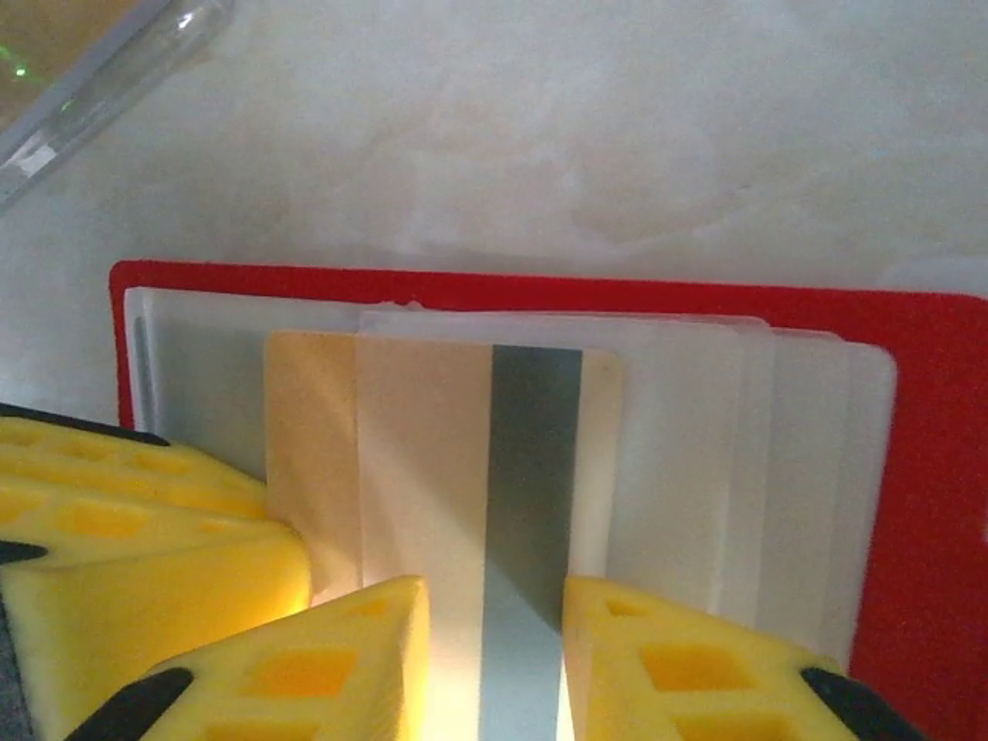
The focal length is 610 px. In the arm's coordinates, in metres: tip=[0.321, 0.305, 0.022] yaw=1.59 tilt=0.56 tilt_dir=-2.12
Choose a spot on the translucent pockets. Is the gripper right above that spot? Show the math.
Translucent pockets: pixel (695, 448)
Spot straight below the gripper: (498, 606)
Error right in the image: about 0.028 m
Error up in the image: about 0.027 m
Image right, in the arm's axes = (cos(yaw), sin(yaw)) = (cos(1.59), sin(1.59)) = (-0.019, 1.000)
Image up, in the arm's axes = (-sin(yaw), cos(yaw)) = (-1.000, -0.019)
Move = error right * image right + error up * image up = 0.028 * (-0.019, 1.000) + 0.027 * (-1.000, -0.019) = (-0.028, 0.027) m
New position = tip + move = (0.321, 0.305) + (-0.028, 0.027) = (0.293, 0.332) m
Length of the move = sqrt((-0.028)^2 + 0.027^2) = 0.039 m
Lined up (within 0.02 m)? 0.039 >= 0.02, so no
